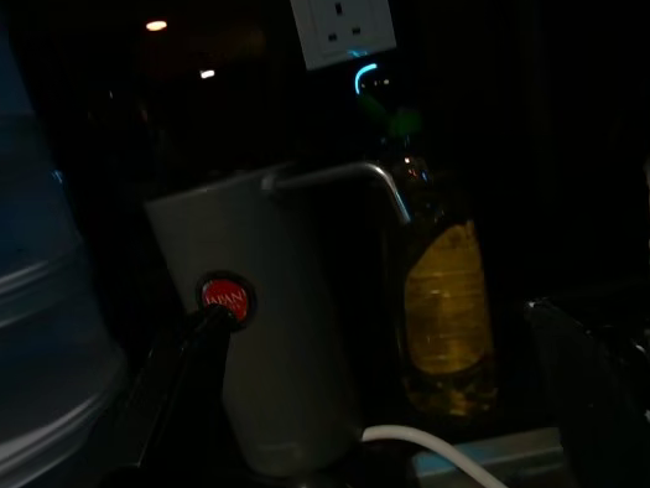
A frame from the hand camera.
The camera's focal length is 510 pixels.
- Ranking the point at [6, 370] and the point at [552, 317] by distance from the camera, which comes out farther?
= point at [6, 370]
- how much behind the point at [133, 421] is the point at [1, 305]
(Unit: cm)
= 22.9
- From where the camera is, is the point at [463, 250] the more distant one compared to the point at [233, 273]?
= yes
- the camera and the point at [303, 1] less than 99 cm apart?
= yes
